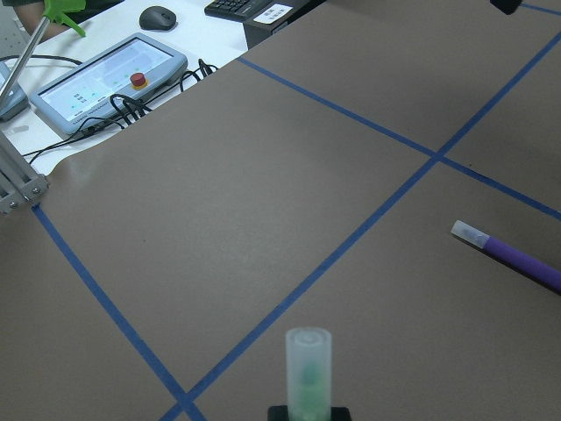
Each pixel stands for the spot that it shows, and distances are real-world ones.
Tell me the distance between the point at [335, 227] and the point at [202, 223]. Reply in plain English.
I'd say 0.159 metres.

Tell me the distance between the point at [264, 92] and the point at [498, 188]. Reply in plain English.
I'd say 0.363 metres.

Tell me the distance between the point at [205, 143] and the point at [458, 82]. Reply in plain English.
I'd say 0.378 metres.

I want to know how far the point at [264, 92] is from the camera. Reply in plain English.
0.640 metres, roughly.

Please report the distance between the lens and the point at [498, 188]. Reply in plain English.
It's roughly 0.466 metres from the lens.

